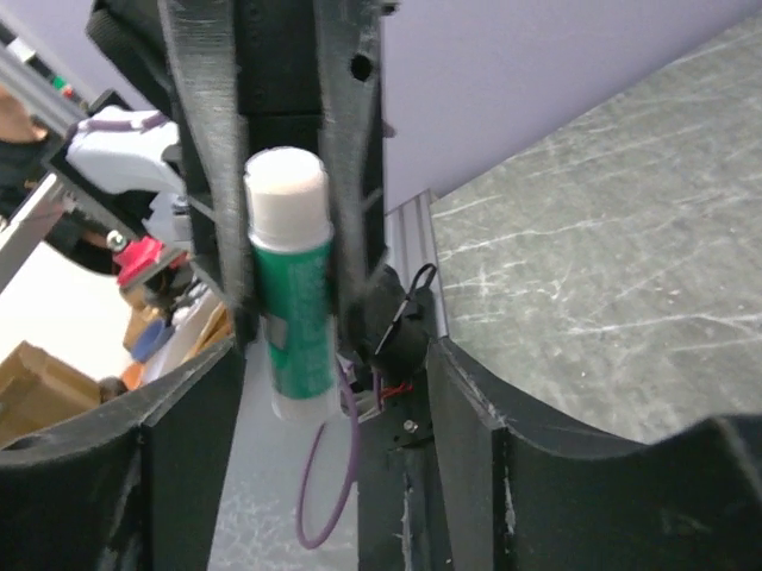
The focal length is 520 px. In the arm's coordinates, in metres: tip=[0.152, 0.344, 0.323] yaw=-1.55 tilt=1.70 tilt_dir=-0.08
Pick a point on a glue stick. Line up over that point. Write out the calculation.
Glue stick: pixel (286, 175)
Where the gripper would land: (337, 347)
Error right in the image ≈ 0.026 m (measured parallel to the ground, though from here the point appears left of the landing spot)
Error up in the image ≈ -0.001 m
Image right, in the arm's axes = (cos(yaw), sin(yaw)) = (cos(-1.55), sin(-1.55)) = (0.021, -1.000)
Image up, in the arm's axes = (-sin(yaw), cos(yaw)) = (1.000, 0.021)
Move = error right × image right + error up × image up = 0.026 × (0.021, -1.000) + (-0.001) × (1.000, 0.021) = (0.000, -0.026) m
Target = tip + move = (0.152, 0.344) + (0.000, -0.026) = (0.152, 0.318) m
Distance to move = √(0.000² + (-0.026)²) = 0.026 m
Lined up to begin with (within 0.02 m)? 0.026 ≥ 0.02, so no
